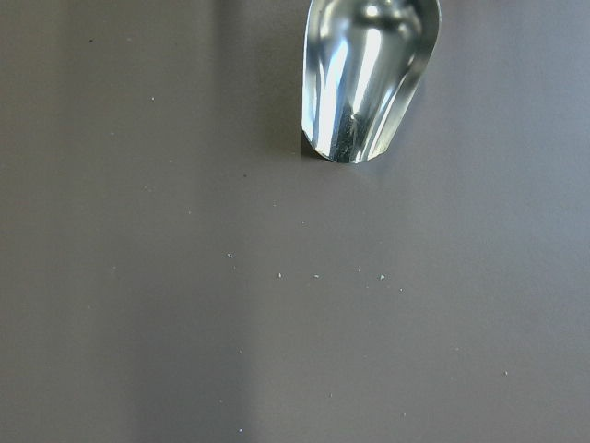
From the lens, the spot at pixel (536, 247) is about 34.0 cm away.
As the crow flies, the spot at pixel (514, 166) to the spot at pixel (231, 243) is 23.5 cm.
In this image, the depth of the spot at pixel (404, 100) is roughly 32.2 cm.
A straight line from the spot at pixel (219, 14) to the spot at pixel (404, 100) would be 16.6 cm long.
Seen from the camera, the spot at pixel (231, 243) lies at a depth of 33.5 cm.
